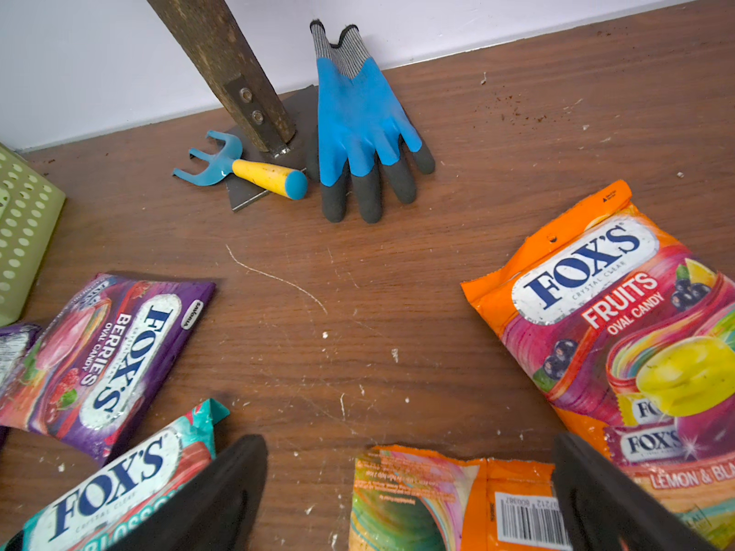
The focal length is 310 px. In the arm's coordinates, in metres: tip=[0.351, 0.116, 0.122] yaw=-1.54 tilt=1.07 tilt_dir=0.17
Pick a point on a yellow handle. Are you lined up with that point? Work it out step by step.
Yellow handle: pixel (285, 180)
Going straight down, the gripper lands at: (436, 474)
Offset right in the picture ≈ -0.122 m
Offset up in the picture ≈ 0.218 m
Picture right, in the arm's axes = (cos(yaw), sin(yaw)) = (cos(-1.54), sin(-1.54)) = (0.031, -1.000)
Picture up, in the arm's axes = (-sin(yaw), cos(yaw)) = (1.000, 0.031)
Move = offset right × picture right + offset up × picture up = -0.122 × (0.031, -1.000) + 0.218 × (1.000, 0.031) = (0.214, 0.129) m
Goal = tip + move = (0.351, 0.116) + (0.214, 0.129) = (0.565, 0.245) m
Distance to move = √(0.214² + 0.129²) = 0.250 m
Lined up (within 0.02 m)? 0.250 ≥ 0.02, so no
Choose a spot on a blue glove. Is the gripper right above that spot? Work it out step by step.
Blue glove: pixel (364, 127)
Going straight down, the gripper lands at: (436, 474)
Offset right in the picture ≈ -0.051 m
Offset up in the picture ≈ 0.282 m
Picture right, in the arm's axes = (cos(yaw), sin(yaw)) = (cos(-1.54), sin(-1.54)) = (0.031, -1.000)
Picture up, in the arm's axes = (-sin(yaw), cos(yaw)) = (1.000, 0.031)
Move = offset right × picture right + offset up × picture up = -0.051 × (0.031, -1.000) + 0.282 × (1.000, 0.031) = (0.280, 0.060) m
Goal = tip + move = (0.351, 0.116) + (0.280, 0.060) = (0.631, 0.176) m
Distance to move = √(0.280² + 0.060²) = 0.286 m
Lined up (within 0.02 m)? 0.286 ≥ 0.02, so no
